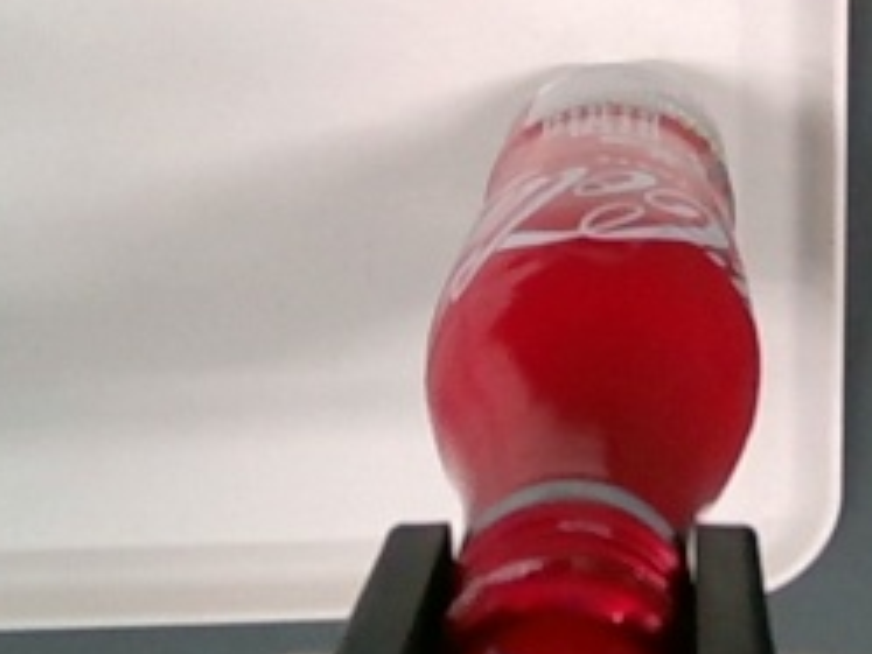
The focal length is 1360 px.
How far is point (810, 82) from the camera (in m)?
0.325
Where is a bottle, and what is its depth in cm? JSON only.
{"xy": [597, 361], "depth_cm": 18.9}
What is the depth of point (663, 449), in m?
0.182
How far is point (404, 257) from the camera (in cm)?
33.7
